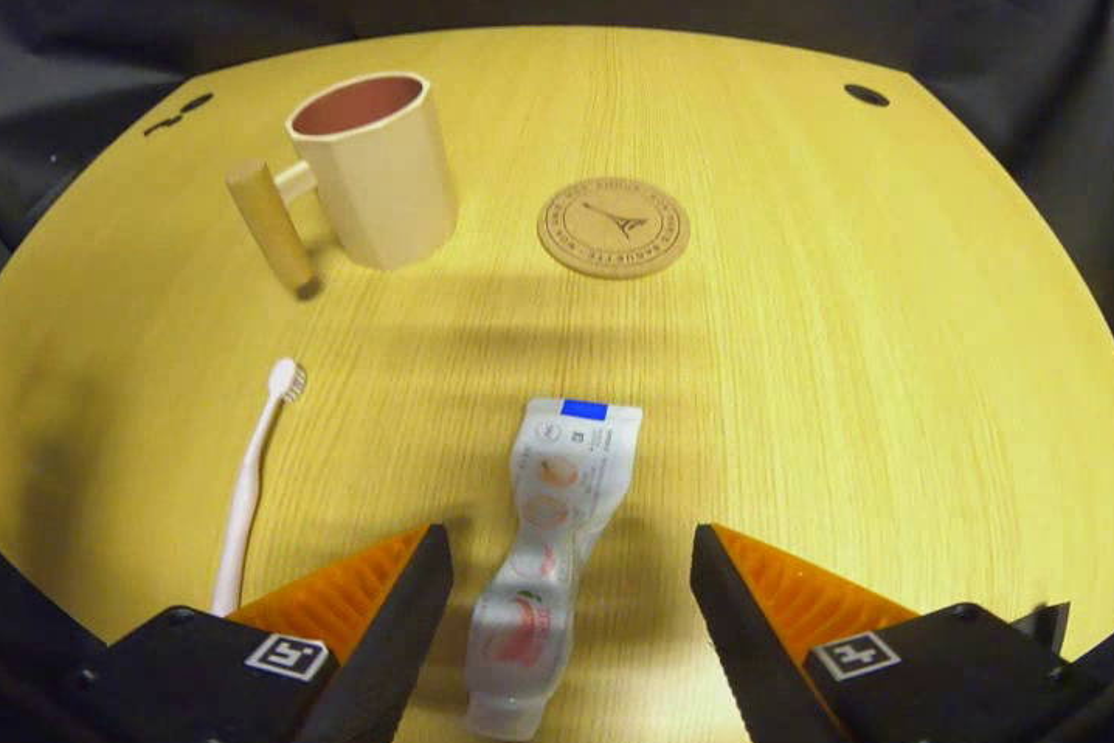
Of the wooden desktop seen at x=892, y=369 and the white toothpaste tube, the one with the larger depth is the wooden desktop.
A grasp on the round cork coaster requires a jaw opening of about 9 cm.
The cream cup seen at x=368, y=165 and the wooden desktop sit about 29 cm from each other.
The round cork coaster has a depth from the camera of 29 cm.
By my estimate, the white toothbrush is 18 cm from the camera.
